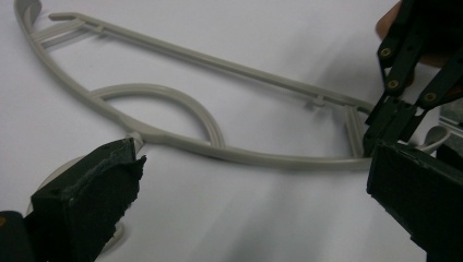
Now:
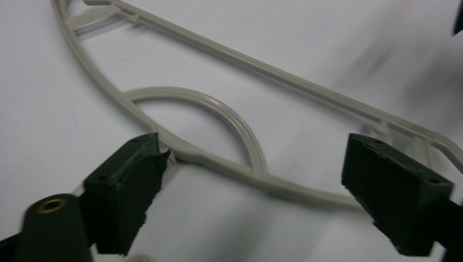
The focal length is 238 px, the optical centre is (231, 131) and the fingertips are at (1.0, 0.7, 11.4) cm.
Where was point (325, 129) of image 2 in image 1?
[273, 106]
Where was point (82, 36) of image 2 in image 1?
[50, 48]
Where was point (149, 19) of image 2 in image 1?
[112, 29]
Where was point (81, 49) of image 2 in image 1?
[50, 58]
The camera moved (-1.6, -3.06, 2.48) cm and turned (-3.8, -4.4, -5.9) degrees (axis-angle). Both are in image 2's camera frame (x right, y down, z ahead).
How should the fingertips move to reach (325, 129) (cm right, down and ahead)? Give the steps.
In image 1: (273, 106)
Lens distortion: small
With the camera's turn undone = (273, 106) rotated by (3.8, 4.4, 5.9) degrees = (296, 95)
Parallax in y = 95 - 129 = -34 px
Pixels from centre = 95 - 131 = -36 px
Depth = (focal length * move down - pixels from centre * move ahead) / parallax = (238 * (-3.06) - (-36) * 2.48) / (-34) = (-728.28 - (-89.28)) / (-34) = -639 / (-34) = 18.8 cm
Right of the camera = (x - centre x) * depth / focal length = (325 - 231) * 18.8 / 238 = 7.4 cm
Down from the camera = (y - centre y) * depth / focal length = (129 - 131) * 18.8 / 238 = -0.2 cm
Offset = (right, down, depth) - fingertips = (7.4, -0.2, 18.8) - (1.0, 0.7, 11.4) = (6.4, -0.9, 7.4) cm
Between the fingers? no
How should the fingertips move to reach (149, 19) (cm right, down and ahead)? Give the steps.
In image 1: (112, 29)
Lens distortion: small
With the camera's turn undone = (112, 29) rotated by (3.8, 4.4, 5.9) degrees = (142, 3)
Parallax in y = 3 - 19 = -16 px
Pixels from centre = 3 - 131 = -128 px
Depth = (focal length * move down - pixels from centre * move ahead) / parallax = (238 * (-3.06) - (-128) * 2.48) / (-16) = (-728.28 - (-317.44)) / (-16) = -410.84 / (-16) = 25.7 cm
Right of the camera ~ -9.0 cm
Down from the camera ~ -12.2 cm
Offset = (right, down, depth) - fingertips = (-9.0, -12.2, 25.7) - (1.0, 0.7, 11.4) = (-10.0, -12.9, 14.3) cm
Between the fingers? no
